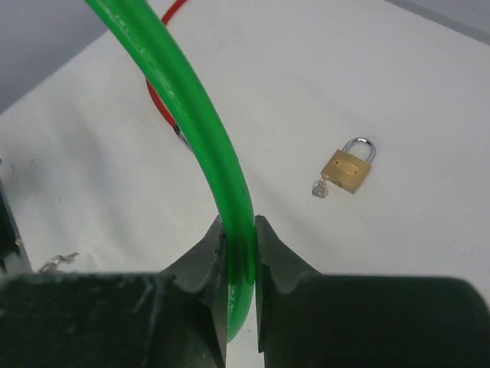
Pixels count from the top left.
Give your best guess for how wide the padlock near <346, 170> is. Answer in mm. The padlock near <346, 170>: about 46 mm.
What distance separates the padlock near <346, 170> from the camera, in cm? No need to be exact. I'd estimate 37 cm.
